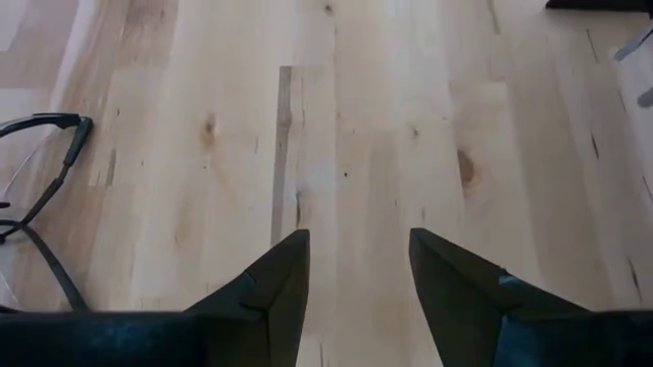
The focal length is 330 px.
1. the depth at the surface at x=628, y=206? (Unit: m)
0.22 m
2. Which one is more distant from the lens: the surface at x=389, y=44 or the surface at x=401, y=327?
the surface at x=389, y=44
3. Estimate depth: the surface at x=234, y=153. (Unit: m)
0.24 m
4. Along the viewing direction, how far away is the surface at x=510, y=62? (Unit: m)
0.26 m
5. Depth of the surface at x=120, y=22 from the viewer? (Unit: m)
0.28 m
